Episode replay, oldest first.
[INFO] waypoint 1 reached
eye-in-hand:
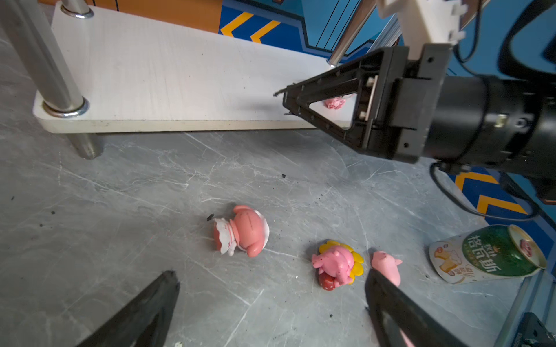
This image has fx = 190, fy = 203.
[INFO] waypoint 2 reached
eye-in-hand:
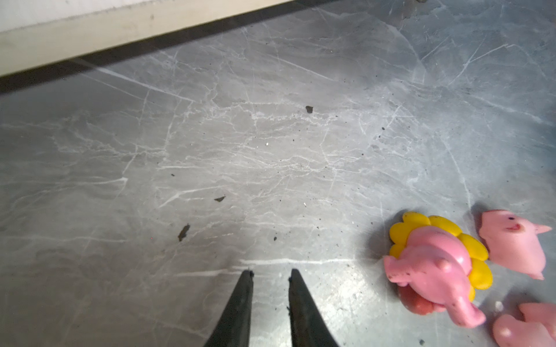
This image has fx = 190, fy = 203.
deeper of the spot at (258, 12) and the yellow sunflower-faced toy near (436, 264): spot at (258, 12)
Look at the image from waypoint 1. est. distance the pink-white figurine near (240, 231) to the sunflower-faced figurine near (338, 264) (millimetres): 119
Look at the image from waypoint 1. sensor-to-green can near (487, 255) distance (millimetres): 273
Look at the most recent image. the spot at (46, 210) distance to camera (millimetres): 116
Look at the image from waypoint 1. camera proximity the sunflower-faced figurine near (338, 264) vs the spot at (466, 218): sunflower-faced figurine near (338, 264)
